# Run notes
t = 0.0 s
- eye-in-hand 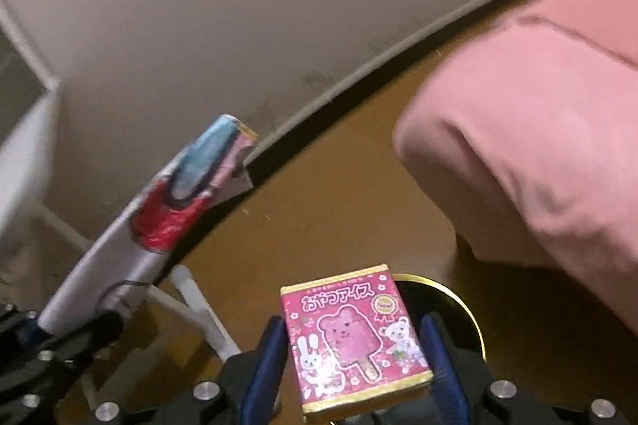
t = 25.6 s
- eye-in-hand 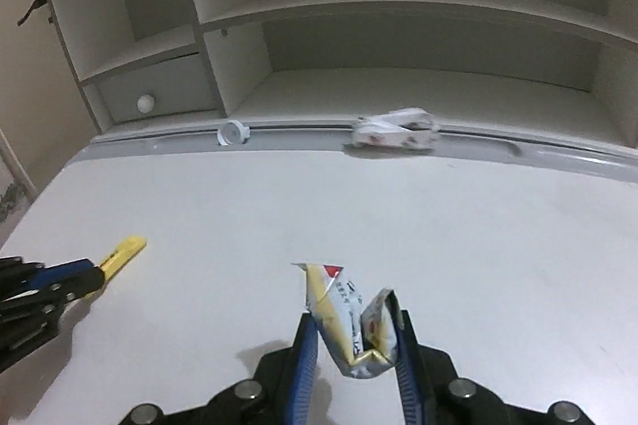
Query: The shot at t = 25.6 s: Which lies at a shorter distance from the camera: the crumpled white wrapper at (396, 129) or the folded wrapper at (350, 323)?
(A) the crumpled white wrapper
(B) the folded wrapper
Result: B
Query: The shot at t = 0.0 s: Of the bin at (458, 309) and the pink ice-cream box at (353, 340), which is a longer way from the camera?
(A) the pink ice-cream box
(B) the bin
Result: B
